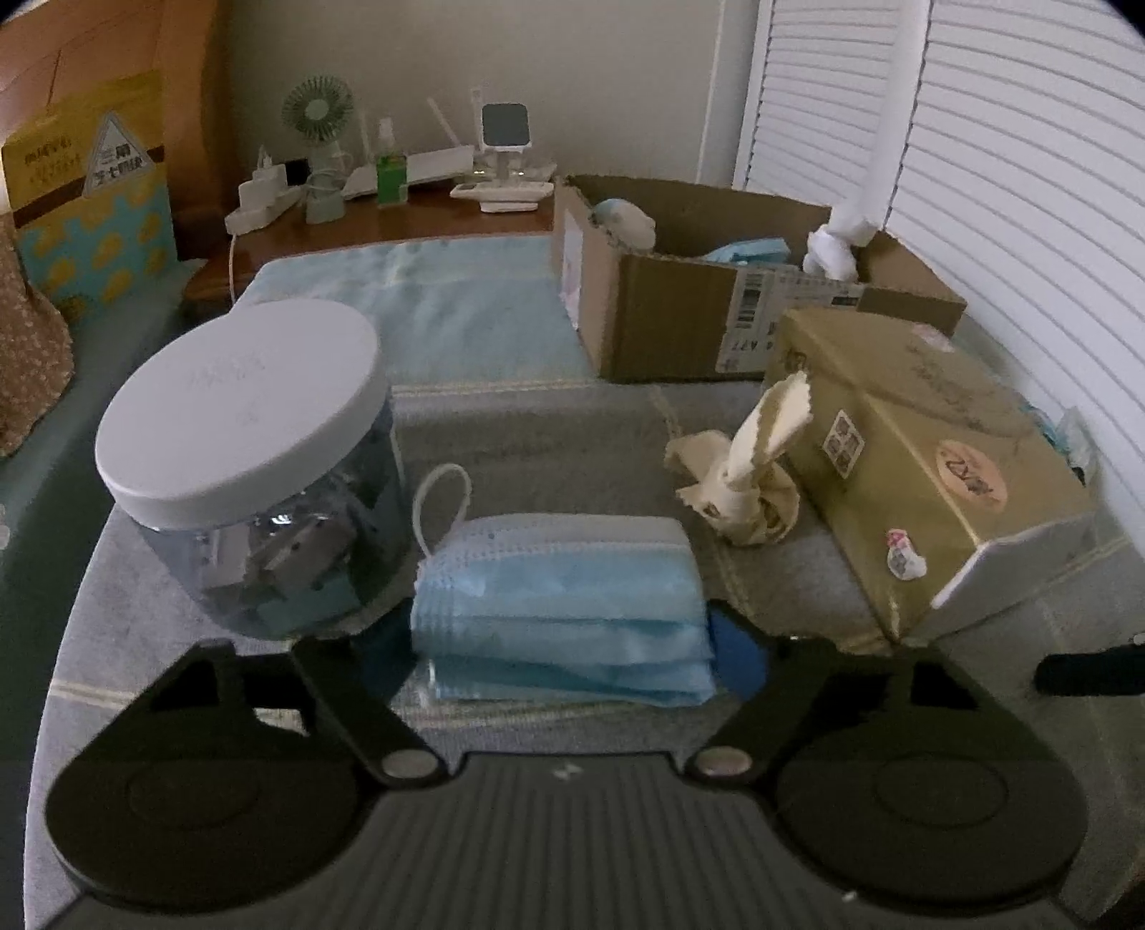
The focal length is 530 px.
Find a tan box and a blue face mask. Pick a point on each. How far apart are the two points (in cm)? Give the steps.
Tan box: pixel (920, 460), depth ~ 13.7 cm
Blue face mask: pixel (550, 605), depth ~ 12.8 cm
Gap across the image ~ 11.8 cm
Depth gap = 13.7 - 12.8 = 0.9 cm
Total distance = sqrt(gap across the image**2 + depth gap**2) = sqrt(11.8**2 + 0.9**2) = 11.8 cm
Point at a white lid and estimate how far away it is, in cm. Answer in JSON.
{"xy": [256, 401], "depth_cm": 12.5}
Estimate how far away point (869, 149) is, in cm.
46.8
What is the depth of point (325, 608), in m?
0.15
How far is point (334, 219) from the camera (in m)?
0.61
